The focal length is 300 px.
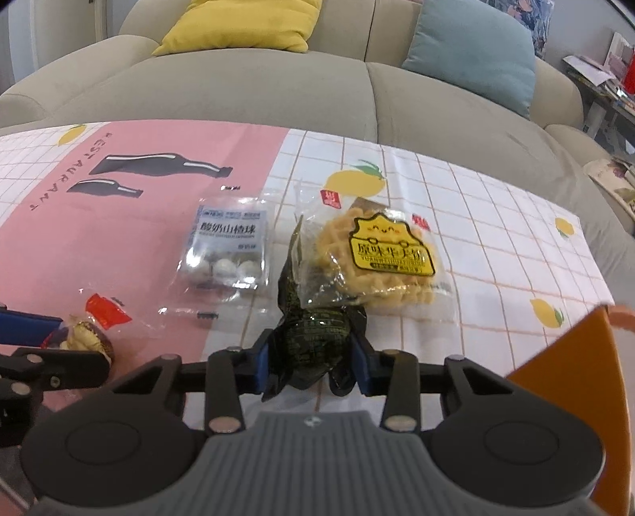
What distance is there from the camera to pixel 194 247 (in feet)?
0.623

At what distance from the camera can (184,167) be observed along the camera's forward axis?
27.9 cm

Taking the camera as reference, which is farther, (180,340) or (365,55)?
(365,55)

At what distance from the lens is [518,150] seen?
473 millimetres

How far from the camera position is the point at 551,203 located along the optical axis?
1.252 feet

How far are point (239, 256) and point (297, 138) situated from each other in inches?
8.47

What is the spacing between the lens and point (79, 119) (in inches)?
14.59

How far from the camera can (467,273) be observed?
0.773 ft

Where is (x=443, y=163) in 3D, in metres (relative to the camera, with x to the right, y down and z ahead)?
(0.172, -0.131, 0.373)

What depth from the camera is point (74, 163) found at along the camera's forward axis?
0.271m

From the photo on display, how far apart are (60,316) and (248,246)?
6.01 inches

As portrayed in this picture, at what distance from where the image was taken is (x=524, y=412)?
51mm

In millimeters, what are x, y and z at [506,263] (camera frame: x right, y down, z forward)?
(187, 4, 255)

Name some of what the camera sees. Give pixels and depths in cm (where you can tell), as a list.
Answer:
- yellow cushion [246,21]: 61.5 cm
- beige sofa [318,89]: 48.5 cm
- dark green foil packet [313,341]: 12.4 cm
- blue cushion [473,41]: 66.0 cm
- yellow-labelled waffle bag [381,258]: 17.3 cm
- orange box [570,365]

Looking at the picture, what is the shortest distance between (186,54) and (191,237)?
717mm

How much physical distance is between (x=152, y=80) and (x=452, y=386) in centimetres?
68.7

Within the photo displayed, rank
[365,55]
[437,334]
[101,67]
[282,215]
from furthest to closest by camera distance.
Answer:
[365,55]
[101,67]
[282,215]
[437,334]

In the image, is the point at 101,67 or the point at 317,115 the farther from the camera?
the point at 101,67
